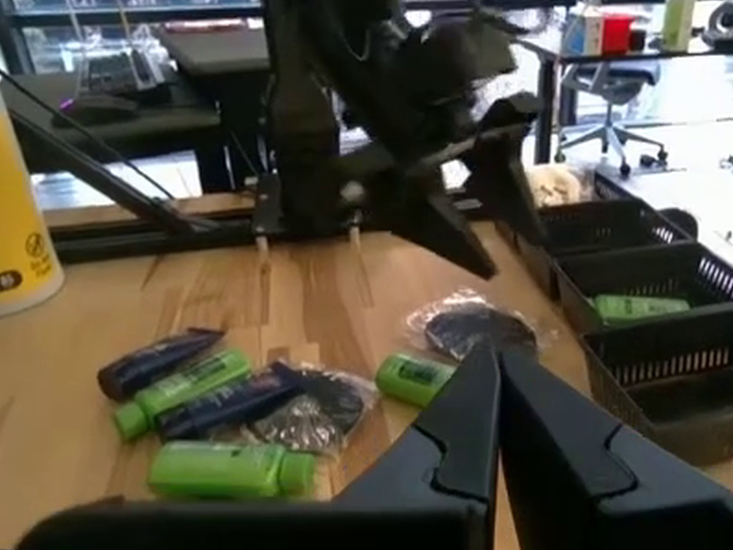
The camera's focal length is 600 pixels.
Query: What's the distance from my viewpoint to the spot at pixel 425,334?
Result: Looks like 531 mm.
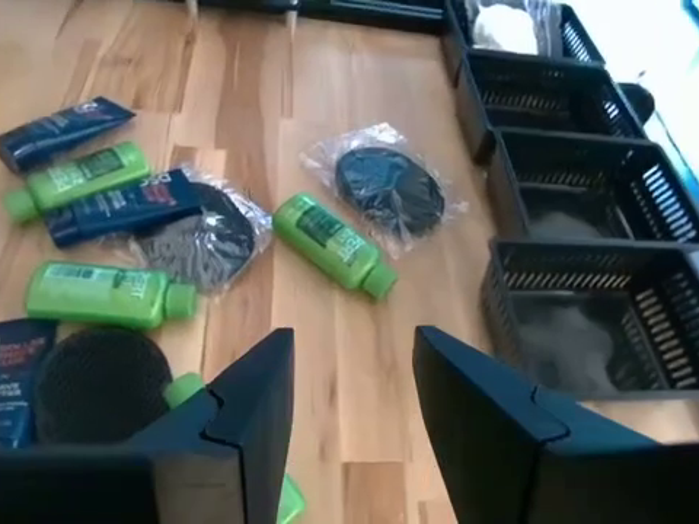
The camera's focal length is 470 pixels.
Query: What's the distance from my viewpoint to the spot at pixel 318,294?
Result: Looks like 338 mm.
